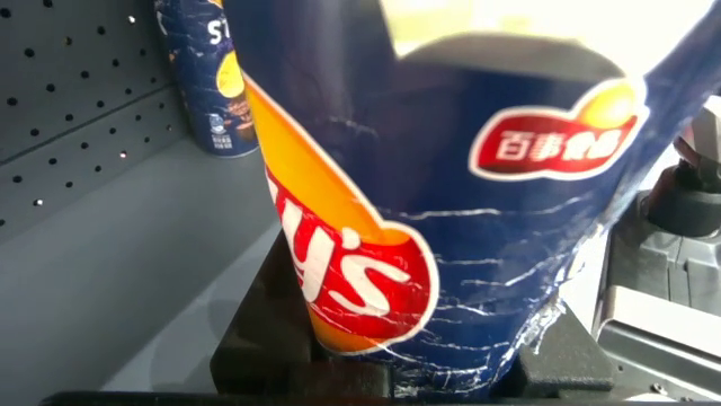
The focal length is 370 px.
From this vantage point, how far off is the spot at pixel 99,277? Round it. Answer: Roughly 0.25 meters.
From this vantage point, how far off is the spot at pixel 231,80? Round it. Answer: Roughly 0.31 meters.
From this vantage point, how far off is the spot at pixel 27,368? Round it. Answer: Roughly 0.21 meters.
